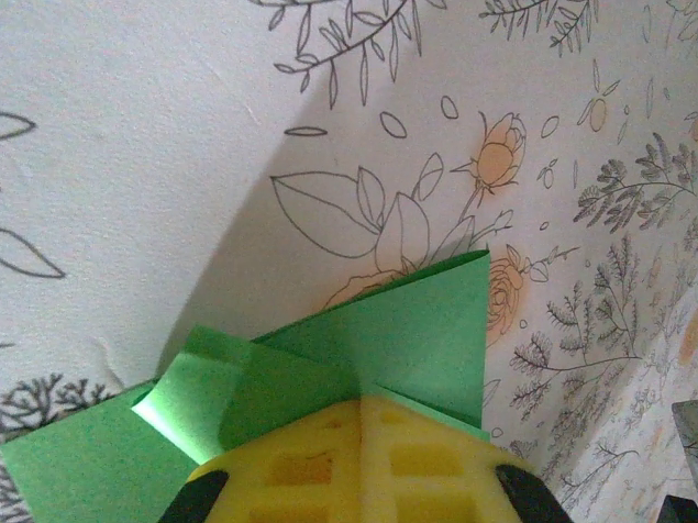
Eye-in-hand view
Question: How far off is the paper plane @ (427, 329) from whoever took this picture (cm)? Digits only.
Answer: 9.9

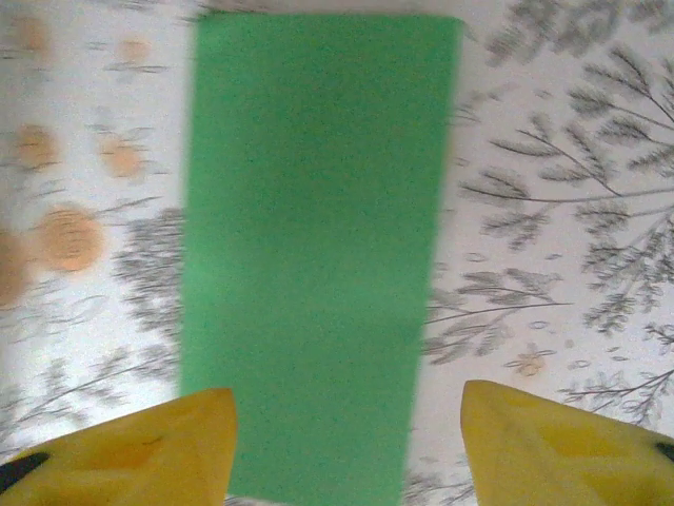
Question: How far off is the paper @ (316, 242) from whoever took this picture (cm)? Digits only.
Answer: 16.4

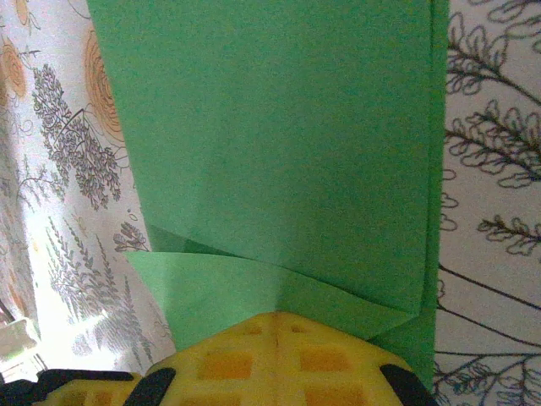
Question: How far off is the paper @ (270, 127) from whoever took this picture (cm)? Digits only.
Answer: 7.6

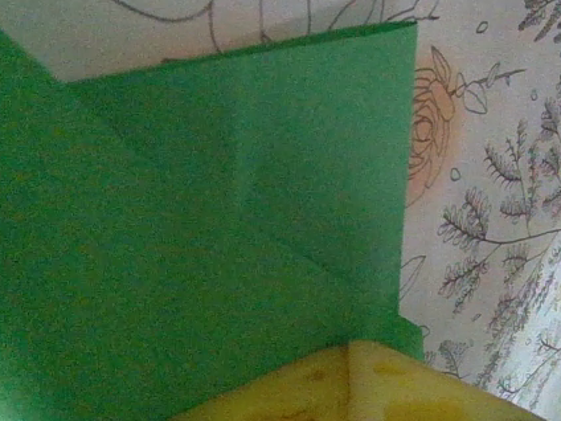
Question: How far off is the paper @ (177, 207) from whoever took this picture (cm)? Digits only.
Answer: 6.3

